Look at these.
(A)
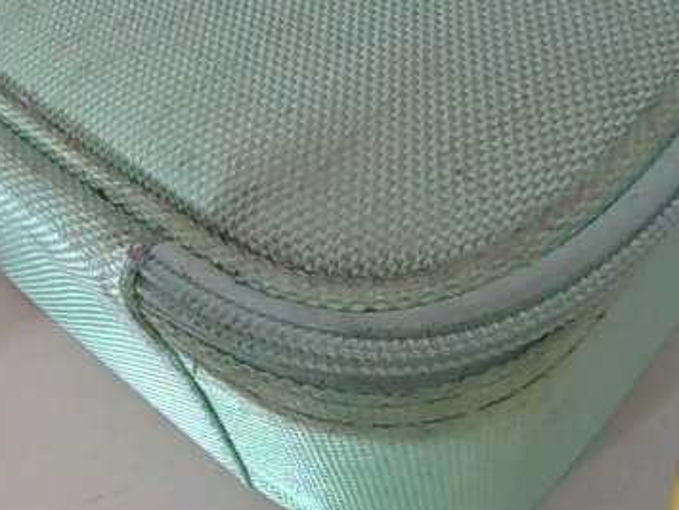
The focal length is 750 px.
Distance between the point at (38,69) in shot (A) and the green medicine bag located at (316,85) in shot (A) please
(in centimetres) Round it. Around 5 centimetres
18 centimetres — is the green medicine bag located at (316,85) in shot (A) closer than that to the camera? Yes
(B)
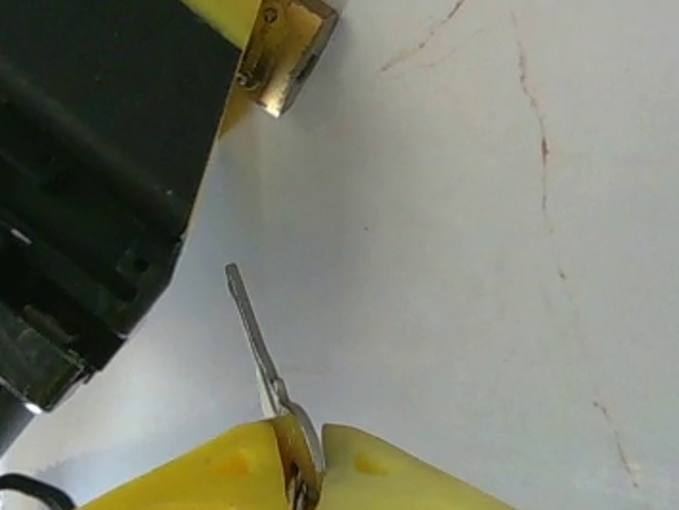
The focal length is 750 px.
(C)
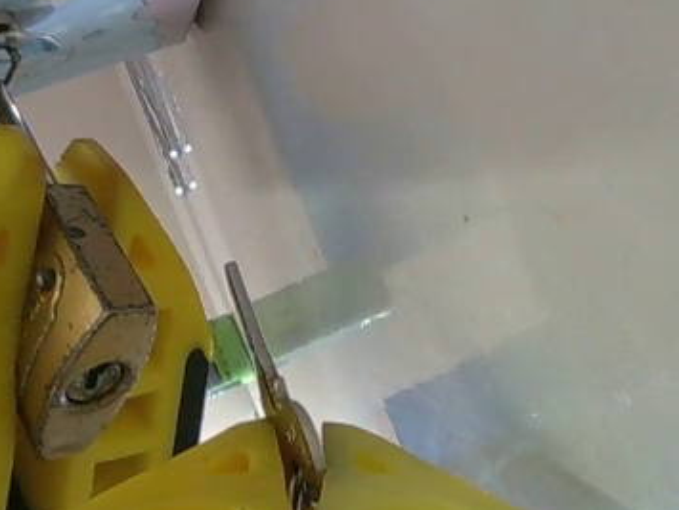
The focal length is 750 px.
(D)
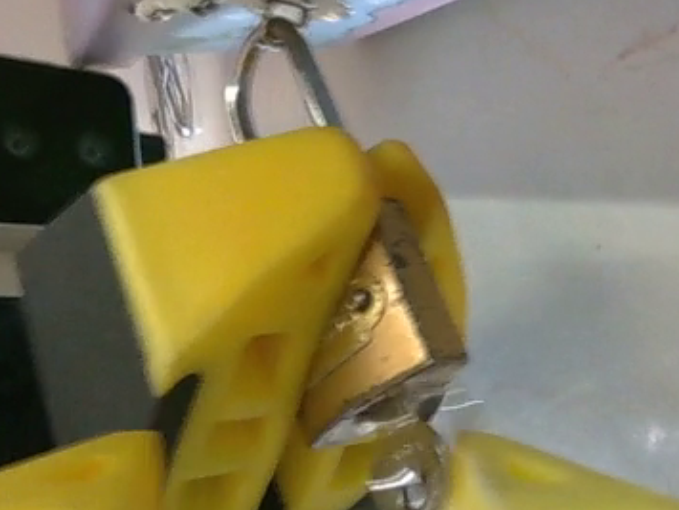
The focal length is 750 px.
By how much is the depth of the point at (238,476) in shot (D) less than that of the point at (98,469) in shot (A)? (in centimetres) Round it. 6 centimetres
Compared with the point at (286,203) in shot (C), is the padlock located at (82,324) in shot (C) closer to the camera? Yes
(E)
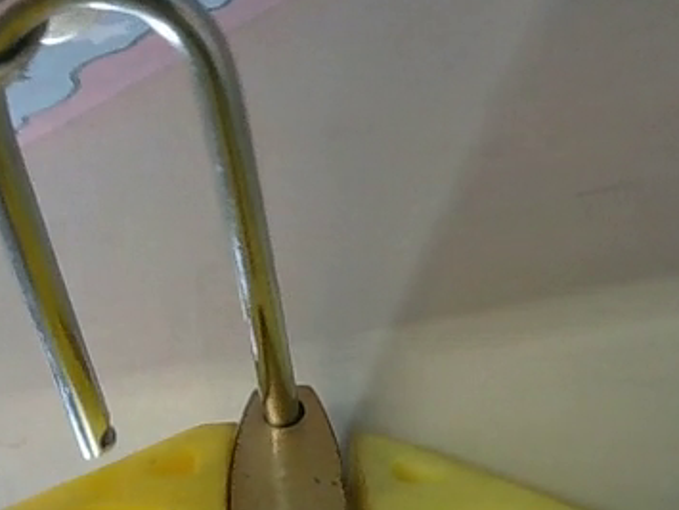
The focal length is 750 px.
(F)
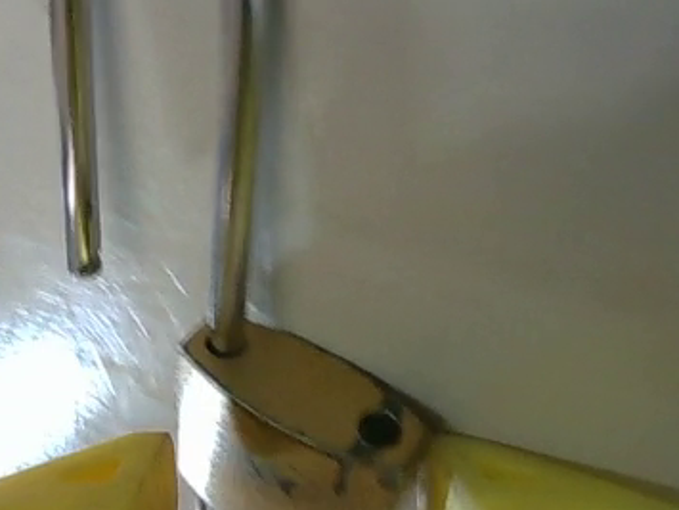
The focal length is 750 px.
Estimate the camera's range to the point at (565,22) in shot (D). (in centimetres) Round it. Around 14 centimetres
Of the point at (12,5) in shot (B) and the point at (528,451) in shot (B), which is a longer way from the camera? The point at (528,451) in shot (B)
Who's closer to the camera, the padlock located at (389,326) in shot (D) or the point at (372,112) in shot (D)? The padlock located at (389,326) in shot (D)
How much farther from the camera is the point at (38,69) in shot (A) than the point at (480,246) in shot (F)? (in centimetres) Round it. 5 centimetres
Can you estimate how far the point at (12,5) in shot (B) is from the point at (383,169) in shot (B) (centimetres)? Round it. Around 9 centimetres
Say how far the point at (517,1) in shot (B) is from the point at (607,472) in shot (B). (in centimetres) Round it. Around 9 centimetres
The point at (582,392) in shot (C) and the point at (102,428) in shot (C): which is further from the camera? The point at (102,428) in shot (C)
